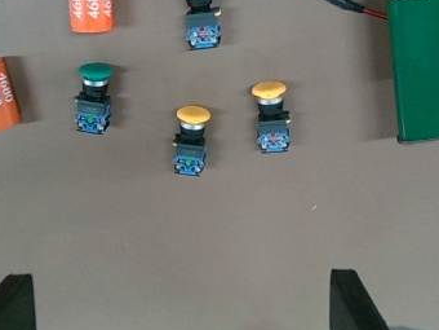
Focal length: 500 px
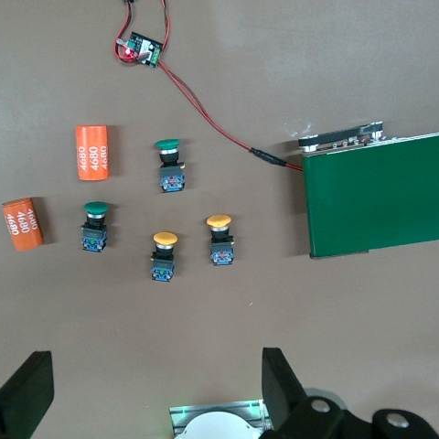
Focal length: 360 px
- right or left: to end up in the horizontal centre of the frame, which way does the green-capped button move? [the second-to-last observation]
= right
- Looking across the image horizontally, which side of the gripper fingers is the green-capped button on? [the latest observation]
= left
